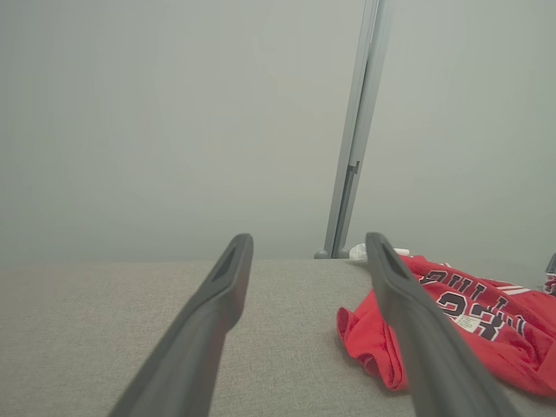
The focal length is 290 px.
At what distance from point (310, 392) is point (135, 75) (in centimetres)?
62.5

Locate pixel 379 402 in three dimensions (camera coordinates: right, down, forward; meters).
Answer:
(0.087, 0.168, 0.239)

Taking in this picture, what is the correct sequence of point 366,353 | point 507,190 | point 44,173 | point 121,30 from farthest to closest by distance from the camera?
point 507,190 > point 44,173 > point 121,30 > point 366,353

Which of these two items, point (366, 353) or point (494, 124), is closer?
point (366, 353)

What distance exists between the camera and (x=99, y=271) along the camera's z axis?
424 millimetres

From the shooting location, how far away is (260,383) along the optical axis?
254 millimetres

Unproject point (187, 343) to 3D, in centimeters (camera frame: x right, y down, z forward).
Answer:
(-2.0, 3.0, 6.7)

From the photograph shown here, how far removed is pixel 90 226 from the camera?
0.68m

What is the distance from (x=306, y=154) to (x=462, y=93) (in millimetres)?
460

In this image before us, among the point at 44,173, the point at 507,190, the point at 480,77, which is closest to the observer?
the point at 44,173

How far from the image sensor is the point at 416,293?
73mm

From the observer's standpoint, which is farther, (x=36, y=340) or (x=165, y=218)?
(x=165, y=218)

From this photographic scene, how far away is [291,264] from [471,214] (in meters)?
0.71

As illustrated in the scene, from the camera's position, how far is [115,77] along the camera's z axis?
585 mm

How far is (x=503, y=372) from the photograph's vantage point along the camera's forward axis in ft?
0.84

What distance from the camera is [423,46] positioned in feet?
2.15

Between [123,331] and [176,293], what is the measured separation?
3.02 inches

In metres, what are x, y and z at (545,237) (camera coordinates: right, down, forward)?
(0.984, 0.109, 0.935)

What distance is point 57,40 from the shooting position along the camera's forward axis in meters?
0.55

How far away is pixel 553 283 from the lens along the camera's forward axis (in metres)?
0.43

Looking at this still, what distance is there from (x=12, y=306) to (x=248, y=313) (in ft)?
0.85

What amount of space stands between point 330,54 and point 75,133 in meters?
0.56

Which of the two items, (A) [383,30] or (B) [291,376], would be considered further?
(A) [383,30]
